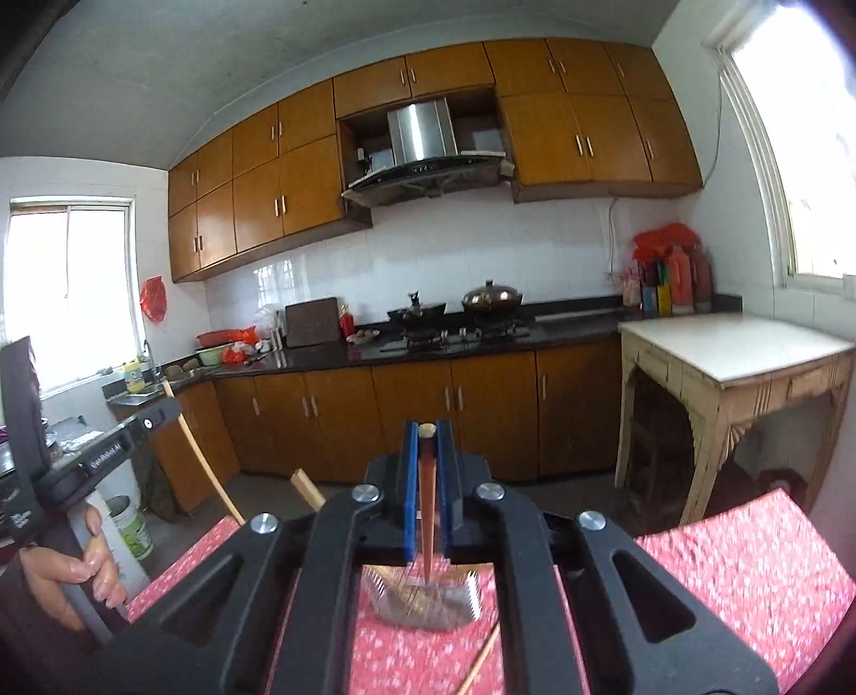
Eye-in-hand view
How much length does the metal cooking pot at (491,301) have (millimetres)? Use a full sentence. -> The actual length of the metal cooking pot at (491,301) is close to 254 mm.
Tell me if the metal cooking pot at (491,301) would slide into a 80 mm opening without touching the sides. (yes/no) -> no
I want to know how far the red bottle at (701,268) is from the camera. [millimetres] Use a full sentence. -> The distance from the camera to the red bottle at (701,268) is 1252 mm.
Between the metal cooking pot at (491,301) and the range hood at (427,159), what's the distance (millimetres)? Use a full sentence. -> The Euclidean distance from the metal cooking pot at (491,301) to the range hood at (427,159) measures 743 mm.
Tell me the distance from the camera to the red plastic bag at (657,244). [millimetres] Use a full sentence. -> From where the picture was taken, the red plastic bag at (657,244) is about 1433 mm away.
